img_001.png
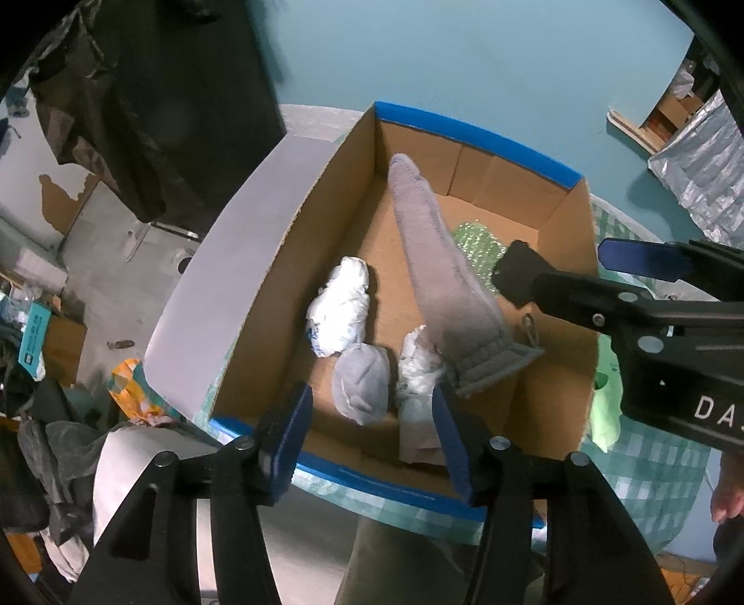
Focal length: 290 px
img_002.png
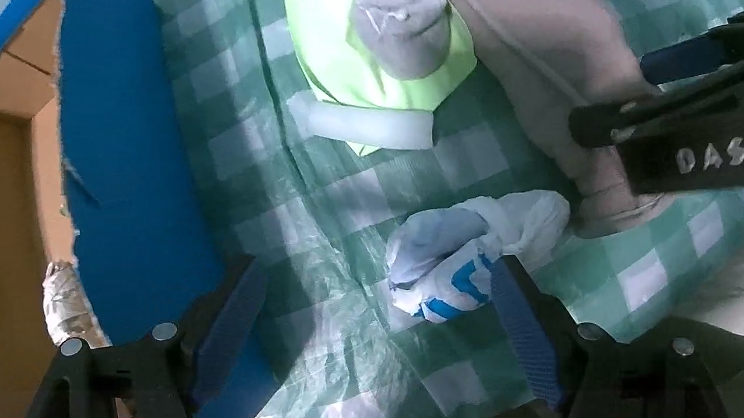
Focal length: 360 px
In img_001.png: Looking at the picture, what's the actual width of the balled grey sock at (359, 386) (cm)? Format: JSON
{"estimate_cm": 4.6}
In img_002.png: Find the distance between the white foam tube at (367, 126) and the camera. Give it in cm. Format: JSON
{"estimate_cm": 19.1}
